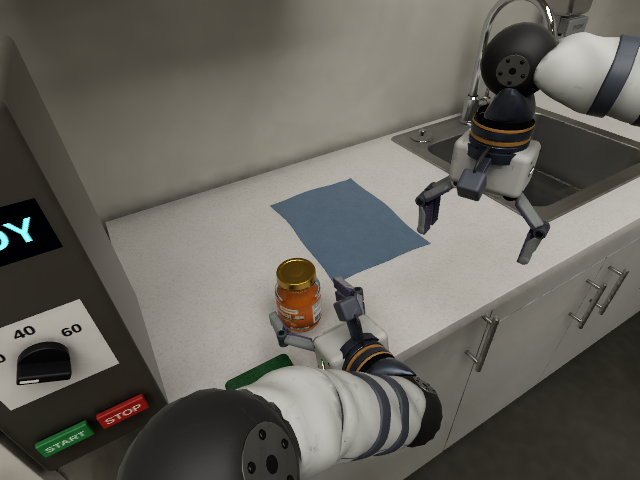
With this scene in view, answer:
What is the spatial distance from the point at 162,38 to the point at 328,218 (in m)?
0.481

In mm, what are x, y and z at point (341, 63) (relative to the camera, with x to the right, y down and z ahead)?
(53, -438, 994)

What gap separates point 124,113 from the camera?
0.807 m

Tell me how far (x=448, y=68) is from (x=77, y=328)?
1.184m

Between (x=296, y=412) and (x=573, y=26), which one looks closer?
(x=296, y=412)

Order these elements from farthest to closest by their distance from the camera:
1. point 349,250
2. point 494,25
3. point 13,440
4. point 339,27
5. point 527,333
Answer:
point 494,25, point 527,333, point 339,27, point 349,250, point 13,440

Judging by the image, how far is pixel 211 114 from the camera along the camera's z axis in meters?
0.898

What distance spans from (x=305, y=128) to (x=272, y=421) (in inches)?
36.32

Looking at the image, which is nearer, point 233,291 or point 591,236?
point 233,291

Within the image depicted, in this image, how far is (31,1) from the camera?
65.0cm

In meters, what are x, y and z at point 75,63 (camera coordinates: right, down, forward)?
(-0.442, -0.319, 0.723)

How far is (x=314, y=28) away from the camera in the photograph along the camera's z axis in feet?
2.990

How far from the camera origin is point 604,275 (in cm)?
108.0

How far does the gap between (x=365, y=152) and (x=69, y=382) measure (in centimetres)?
92.2

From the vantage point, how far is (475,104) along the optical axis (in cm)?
118.6

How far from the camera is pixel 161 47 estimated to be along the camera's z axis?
2.553ft

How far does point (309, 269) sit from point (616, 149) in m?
1.024

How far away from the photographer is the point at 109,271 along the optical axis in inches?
14.86

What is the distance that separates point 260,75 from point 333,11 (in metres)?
0.222

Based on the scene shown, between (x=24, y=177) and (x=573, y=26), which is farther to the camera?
(x=573, y=26)

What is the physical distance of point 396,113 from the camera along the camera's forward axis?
46.11 inches

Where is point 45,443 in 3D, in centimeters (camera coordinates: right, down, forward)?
(-24.1, 17.9, 35.2)

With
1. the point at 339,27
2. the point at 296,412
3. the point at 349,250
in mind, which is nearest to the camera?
the point at 296,412
